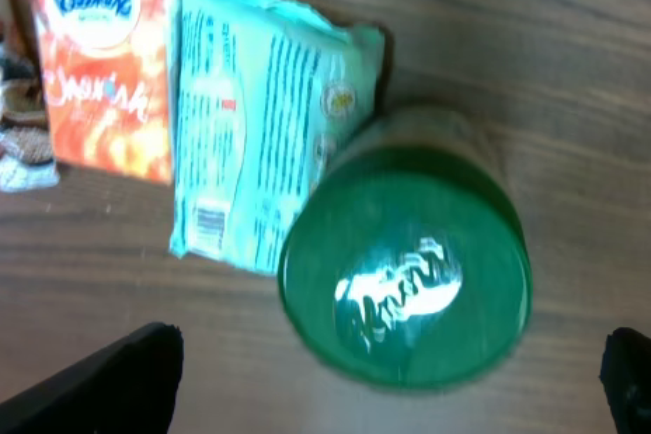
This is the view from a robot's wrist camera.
The Euclidean distance from the gripper fingertips to the barcode at (206, 228) is 0.128 m.
